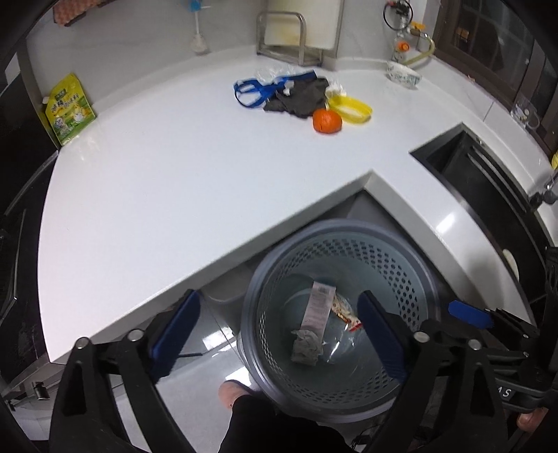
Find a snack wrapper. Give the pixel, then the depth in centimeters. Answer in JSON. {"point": [345, 312], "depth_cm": 45}
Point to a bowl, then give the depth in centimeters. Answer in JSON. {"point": [404, 75], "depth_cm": 40}
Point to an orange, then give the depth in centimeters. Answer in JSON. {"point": [327, 121], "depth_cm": 26}
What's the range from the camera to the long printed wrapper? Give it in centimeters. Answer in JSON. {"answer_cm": 45}
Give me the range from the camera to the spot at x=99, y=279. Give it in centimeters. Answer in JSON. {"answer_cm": 16}
